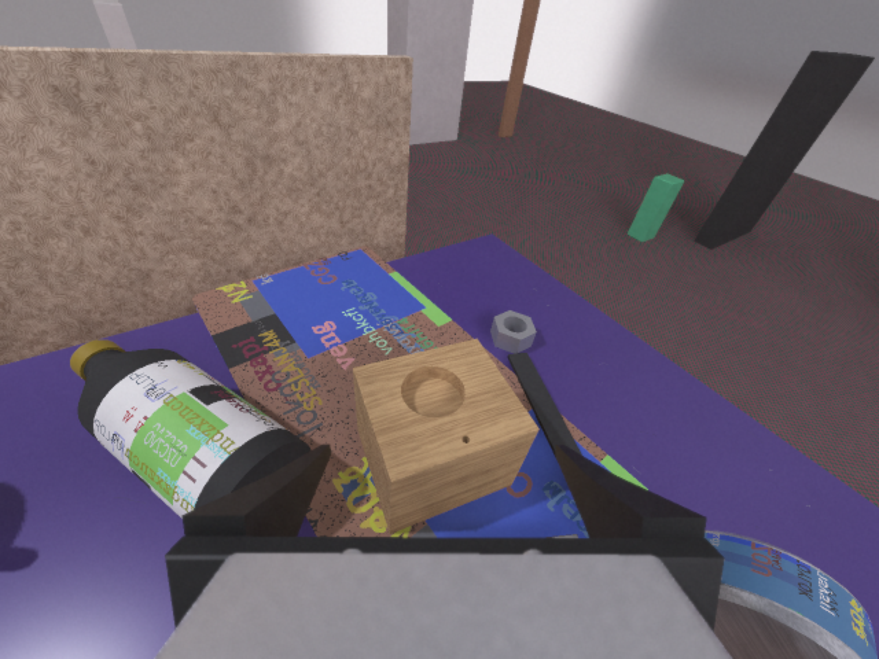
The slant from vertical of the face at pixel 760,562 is 64°.
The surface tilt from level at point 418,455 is 0°.
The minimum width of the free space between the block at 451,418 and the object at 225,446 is 1.4 inches.
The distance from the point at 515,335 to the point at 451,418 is 6.5 inches.
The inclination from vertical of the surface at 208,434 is 87°.
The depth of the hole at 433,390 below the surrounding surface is 0.5 inches.
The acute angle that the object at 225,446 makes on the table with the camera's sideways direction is 31°.
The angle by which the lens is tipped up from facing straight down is 48°.
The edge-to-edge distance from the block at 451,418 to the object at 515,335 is 3.1 inches.
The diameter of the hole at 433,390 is 1.6 inches.
